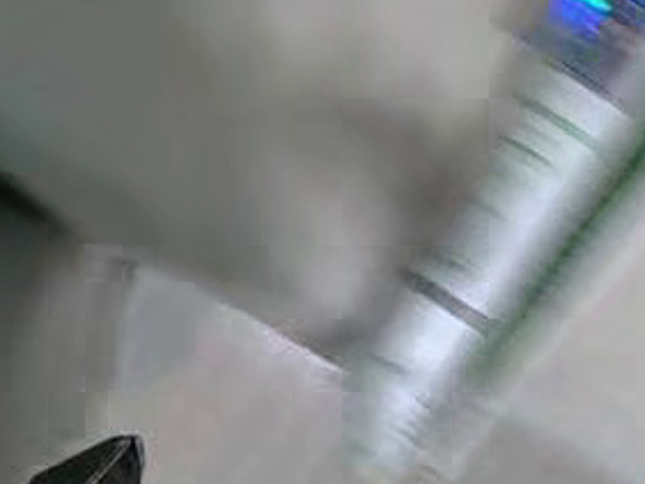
Along the camera's viewing axis, the surface at x=614, y=56 is 16.0 cm out.
Of the two, the surface at x=304, y=49 and the surface at x=630, y=24, the farther is the surface at x=304, y=49.
The image puts the surface at x=232, y=397 at a depth of 60.5 cm.
The surface at x=285, y=170 is at a depth of 18.9 cm.
Looking through the camera, the surface at x=591, y=60 is about 16.0 cm away.
The scene depth at the surface at x=122, y=475 is 10.1 cm.
The estimated distance from the surface at x=122, y=475 to the surface at x=285, y=170 is 9.8 cm.
